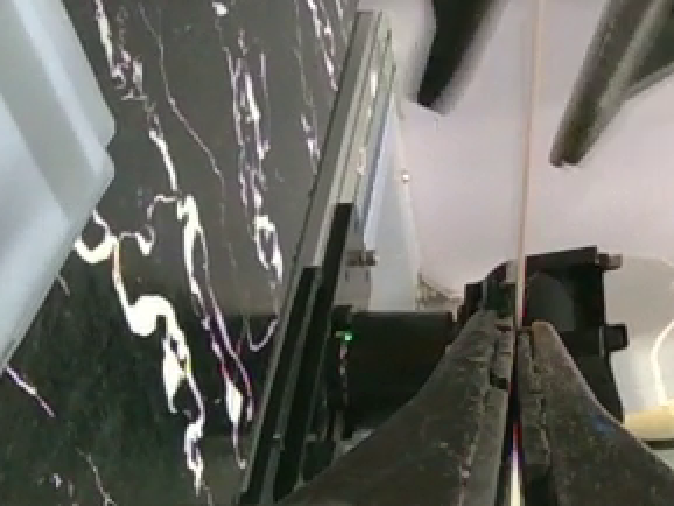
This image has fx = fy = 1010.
What's the camera depth reading for point (360, 292)? [centimeters] Answer: Close to 58.4 cm.
Tell me how far into the scene point (152, 99) sits, measured from the camera. [centimeters] Answer: Estimated at 31.7 cm.
Give me the range from the camera to point (43, 199). [centimeters] Answer: About 19.7 cm.
What distance is point (455, 24) from the camera at? [centimeters] Answer: The depth is 20.5 cm.
From this vantage point, how far off is point (357, 269)? [centimeters] Answer: It's roughly 58.2 cm from the lens.
